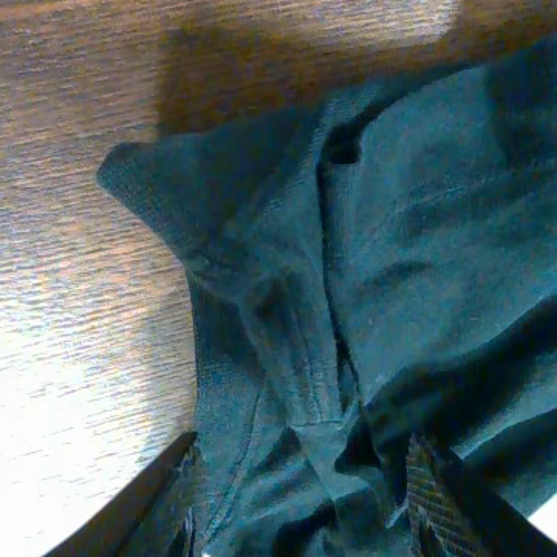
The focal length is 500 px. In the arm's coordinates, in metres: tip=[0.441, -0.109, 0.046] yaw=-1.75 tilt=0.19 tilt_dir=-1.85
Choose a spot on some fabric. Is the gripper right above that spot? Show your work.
Fabric: pixel (486, 245)
Going straight down, the gripper lands at: (276, 331)
Error right in the picture ≈ 0.059 m
Error up in the picture ≈ 0.020 m
Picture right, in the arm's axes = (cos(yaw), sin(yaw)) = (cos(-1.75), sin(-1.75)) = (-0.178, -0.984)
Picture up, in the arm's axes = (-sin(yaw), cos(yaw)) = (0.984, -0.178)
Move = error right × picture right + error up × picture up = 0.059 × (-0.178, -0.984) + 0.020 × (0.984, -0.178) = (0.009, -0.062) m
Target = tip + move = (0.441, -0.109) + (0.009, -0.062) = (0.450, -0.171) m
Length of the move = √(0.009² + (-0.062)²) = 0.063 m
Lined up (within 0.02 m)? 0.063 ≥ 0.02, so no
